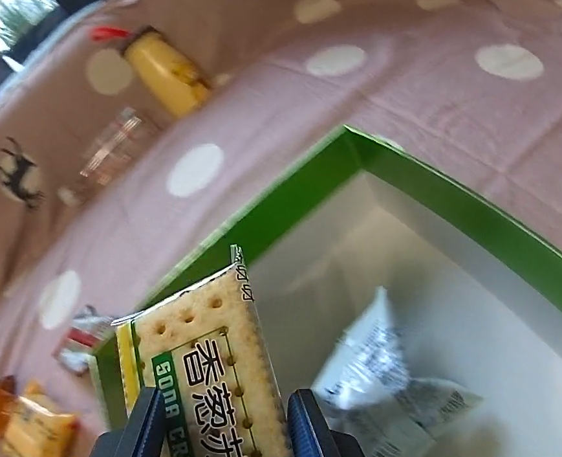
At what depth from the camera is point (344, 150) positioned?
23.4 cm

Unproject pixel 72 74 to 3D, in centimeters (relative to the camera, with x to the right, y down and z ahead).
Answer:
(-29.0, -23.8, 49.6)

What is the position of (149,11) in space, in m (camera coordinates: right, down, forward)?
(-0.172, -0.320, 0.491)

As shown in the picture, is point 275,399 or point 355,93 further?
point 355,93

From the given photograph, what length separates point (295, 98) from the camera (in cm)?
40.9

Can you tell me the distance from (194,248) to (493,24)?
0.416m

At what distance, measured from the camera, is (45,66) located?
0.495m

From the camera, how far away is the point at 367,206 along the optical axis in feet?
0.865

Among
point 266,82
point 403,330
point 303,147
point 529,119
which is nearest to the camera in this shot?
point 403,330

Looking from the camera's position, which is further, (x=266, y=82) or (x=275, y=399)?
(x=266, y=82)

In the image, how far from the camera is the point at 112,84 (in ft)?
1.690

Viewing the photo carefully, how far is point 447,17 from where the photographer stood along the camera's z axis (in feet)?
1.355

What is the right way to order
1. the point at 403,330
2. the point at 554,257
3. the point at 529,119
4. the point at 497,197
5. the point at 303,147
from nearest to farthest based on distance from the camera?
the point at 554,257
the point at 403,330
the point at 497,197
the point at 529,119
the point at 303,147

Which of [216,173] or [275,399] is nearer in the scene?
[275,399]

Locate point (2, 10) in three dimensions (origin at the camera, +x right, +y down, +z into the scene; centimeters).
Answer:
(-82.1, -74.7, 90.0)

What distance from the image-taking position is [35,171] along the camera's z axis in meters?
0.508

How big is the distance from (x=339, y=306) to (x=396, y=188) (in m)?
0.079

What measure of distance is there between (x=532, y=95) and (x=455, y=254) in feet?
0.634

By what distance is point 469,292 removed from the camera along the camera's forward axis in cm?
20.7

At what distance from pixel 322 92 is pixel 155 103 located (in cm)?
25.8

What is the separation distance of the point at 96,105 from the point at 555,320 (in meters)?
0.576

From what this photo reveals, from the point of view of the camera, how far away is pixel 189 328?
128 millimetres

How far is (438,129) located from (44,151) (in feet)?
1.673
